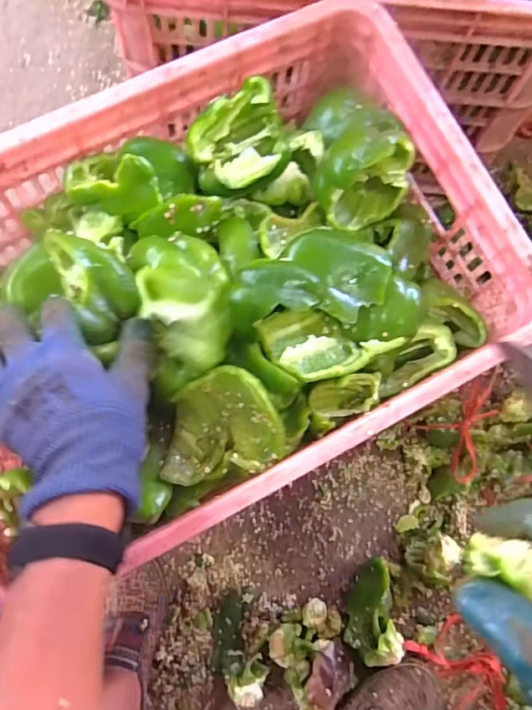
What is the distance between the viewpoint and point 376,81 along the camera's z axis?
53.0cm

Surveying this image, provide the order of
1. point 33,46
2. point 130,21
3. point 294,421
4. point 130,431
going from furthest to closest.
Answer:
point 33,46
point 130,21
point 294,421
point 130,431

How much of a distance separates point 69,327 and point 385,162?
31.4 cm

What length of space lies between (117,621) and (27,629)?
1.152 ft

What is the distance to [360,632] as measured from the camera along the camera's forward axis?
60.6cm

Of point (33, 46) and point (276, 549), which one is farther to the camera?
point (33, 46)

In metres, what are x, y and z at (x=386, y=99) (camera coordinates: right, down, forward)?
(0.115, -0.243, 0.527)

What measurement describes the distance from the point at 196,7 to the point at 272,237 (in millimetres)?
267

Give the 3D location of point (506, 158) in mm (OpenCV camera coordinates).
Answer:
(371, -298, 840)

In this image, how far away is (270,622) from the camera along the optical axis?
599 mm

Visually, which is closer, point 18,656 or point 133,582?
point 18,656

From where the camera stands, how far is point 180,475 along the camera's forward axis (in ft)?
1.297

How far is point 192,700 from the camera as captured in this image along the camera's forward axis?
573mm

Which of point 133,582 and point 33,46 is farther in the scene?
point 33,46

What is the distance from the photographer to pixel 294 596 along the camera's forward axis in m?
0.623

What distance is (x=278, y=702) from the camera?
584mm

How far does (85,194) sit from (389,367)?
0.306m

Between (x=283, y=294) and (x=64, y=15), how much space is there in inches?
28.53

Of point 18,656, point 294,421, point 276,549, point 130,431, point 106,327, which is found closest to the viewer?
point 18,656

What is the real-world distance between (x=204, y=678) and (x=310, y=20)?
2.351ft

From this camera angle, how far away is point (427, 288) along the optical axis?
50.2 centimetres

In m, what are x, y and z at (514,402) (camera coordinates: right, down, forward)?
(0.319, 0.065, 0.661)

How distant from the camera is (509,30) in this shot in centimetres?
54.8
